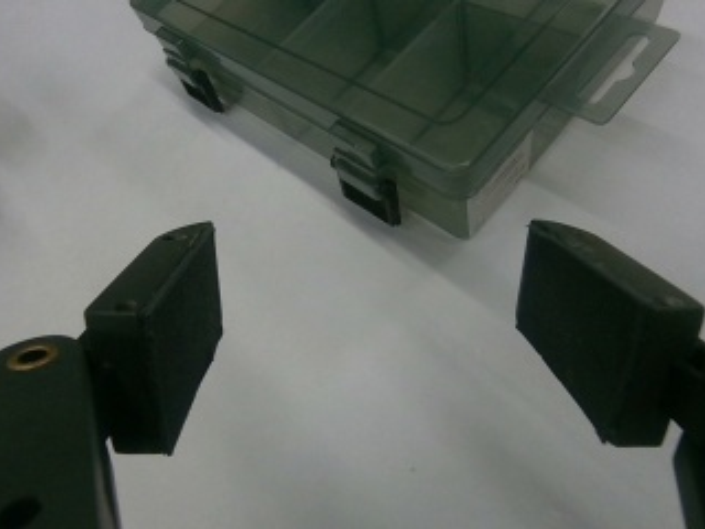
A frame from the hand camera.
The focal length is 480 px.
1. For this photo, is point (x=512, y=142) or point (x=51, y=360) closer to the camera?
point (x=51, y=360)
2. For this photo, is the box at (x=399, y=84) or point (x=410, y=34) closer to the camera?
the box at (x=399, y=84)
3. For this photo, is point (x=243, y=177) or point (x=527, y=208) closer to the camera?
point (x=527, y=208)
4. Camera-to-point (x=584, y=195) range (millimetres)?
173 mm
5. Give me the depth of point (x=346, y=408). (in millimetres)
160 mm
